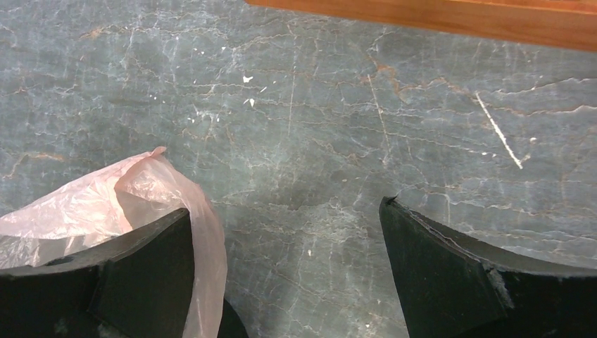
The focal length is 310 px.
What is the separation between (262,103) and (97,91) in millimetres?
228

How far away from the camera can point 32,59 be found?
41.8cm

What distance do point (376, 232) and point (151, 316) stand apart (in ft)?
0.682

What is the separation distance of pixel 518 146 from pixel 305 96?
0.181 metres

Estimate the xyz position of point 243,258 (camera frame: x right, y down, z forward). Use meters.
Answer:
(-0.053, 0.089, 0.304)

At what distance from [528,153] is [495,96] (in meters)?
0.051

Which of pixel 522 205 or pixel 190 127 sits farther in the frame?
pixel 190 127

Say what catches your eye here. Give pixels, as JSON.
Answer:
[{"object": "trash bags", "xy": [91, 204]}]

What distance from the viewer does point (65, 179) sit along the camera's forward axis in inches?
15.32

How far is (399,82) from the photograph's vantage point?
0.866 feet

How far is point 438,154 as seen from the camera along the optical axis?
0.252 m

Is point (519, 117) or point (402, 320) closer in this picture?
point (519, 117)

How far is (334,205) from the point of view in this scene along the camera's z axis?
27.7 centimetres

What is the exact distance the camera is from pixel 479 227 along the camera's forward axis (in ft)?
0.788

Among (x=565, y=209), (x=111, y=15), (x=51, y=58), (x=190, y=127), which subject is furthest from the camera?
(x=51, y=58)

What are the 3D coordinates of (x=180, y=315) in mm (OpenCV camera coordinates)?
(-44, 55, 113)

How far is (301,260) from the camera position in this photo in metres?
0.285

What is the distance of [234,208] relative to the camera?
1.015 ft
